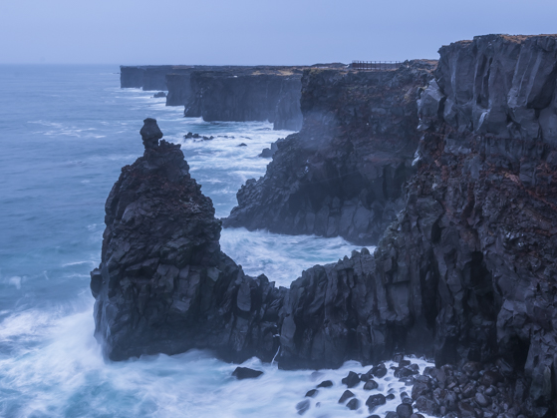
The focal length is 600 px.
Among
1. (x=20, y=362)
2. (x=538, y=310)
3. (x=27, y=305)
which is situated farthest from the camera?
(x=27, y=305)

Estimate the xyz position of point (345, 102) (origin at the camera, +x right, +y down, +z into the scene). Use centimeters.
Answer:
(574, -903, 5067)

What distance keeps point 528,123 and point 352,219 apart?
24823 mm

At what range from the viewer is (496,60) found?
2422 cm

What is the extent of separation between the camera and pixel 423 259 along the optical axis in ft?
90.8

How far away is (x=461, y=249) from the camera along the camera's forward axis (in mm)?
26102

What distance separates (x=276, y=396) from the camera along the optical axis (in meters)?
26.7

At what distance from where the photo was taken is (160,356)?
3091 cm

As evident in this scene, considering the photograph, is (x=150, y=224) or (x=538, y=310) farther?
(x=150, y=224)

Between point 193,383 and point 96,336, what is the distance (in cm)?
726

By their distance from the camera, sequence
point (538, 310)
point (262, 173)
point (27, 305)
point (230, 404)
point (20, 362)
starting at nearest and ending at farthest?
1. point (538, 310)
2. point (230, 404)
3. point (20, 362)
4. point (27, 305)
5. point (262, 173)

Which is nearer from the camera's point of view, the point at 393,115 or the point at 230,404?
the point at 230,404

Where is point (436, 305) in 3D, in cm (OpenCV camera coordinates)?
(746, 454, 2754)

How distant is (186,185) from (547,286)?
1883 centimetres

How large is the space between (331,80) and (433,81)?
2173 cm

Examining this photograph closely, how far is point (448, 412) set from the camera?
73.8 feet

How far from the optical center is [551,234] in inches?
871

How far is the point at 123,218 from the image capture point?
1233 inches

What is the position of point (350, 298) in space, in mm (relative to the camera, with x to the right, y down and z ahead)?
(3541, 4376, 29045)

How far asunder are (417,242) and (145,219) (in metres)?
13.5

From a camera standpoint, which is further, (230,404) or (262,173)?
(262,173)

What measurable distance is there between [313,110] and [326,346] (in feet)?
95.3

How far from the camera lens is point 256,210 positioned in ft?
168
